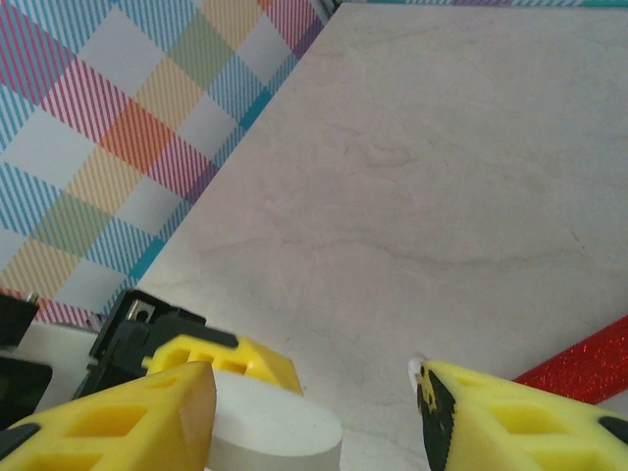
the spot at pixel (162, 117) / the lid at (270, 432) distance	0.633m.
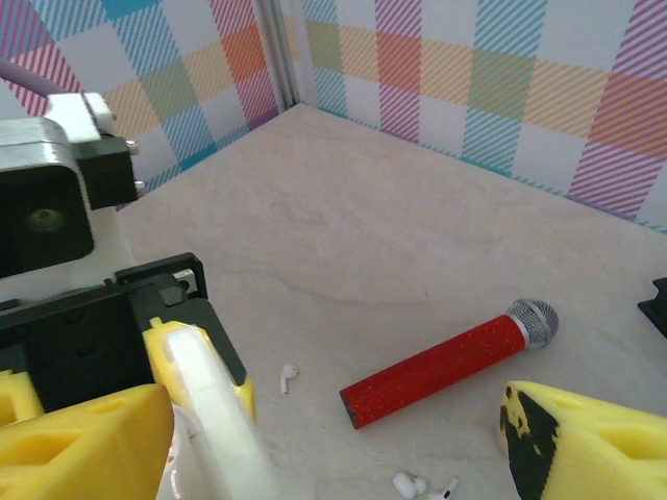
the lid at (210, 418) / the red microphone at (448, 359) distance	0.321m.
